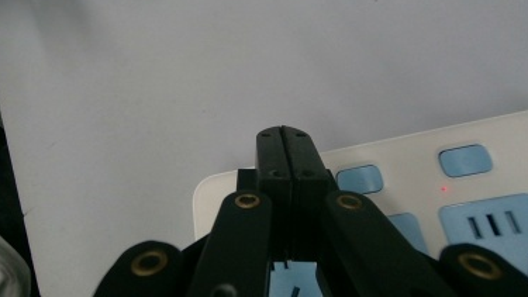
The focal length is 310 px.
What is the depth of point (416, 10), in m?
0.179
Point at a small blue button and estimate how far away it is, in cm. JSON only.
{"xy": [465, 161], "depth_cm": 12.1}
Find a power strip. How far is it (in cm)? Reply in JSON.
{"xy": [430, 173], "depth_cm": 12.2}
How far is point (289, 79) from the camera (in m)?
0.183
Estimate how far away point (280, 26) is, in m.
0.197
